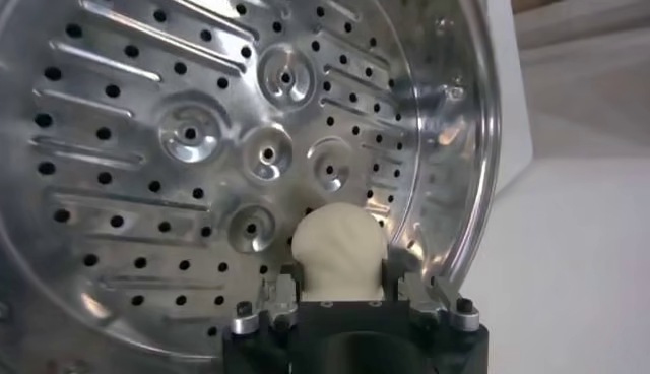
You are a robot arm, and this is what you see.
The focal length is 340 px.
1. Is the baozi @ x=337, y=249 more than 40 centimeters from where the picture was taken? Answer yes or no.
No.
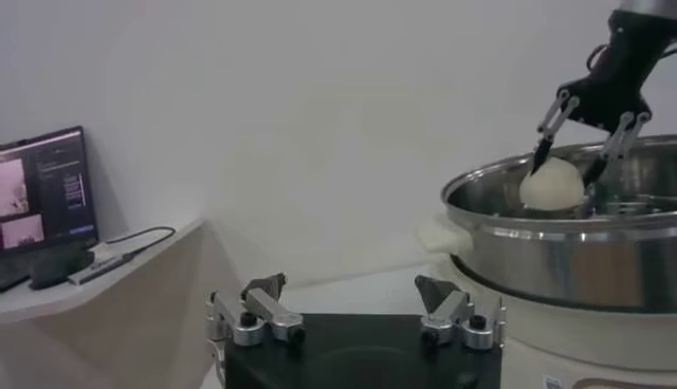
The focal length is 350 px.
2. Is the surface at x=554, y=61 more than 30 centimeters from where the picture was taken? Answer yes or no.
Yes.
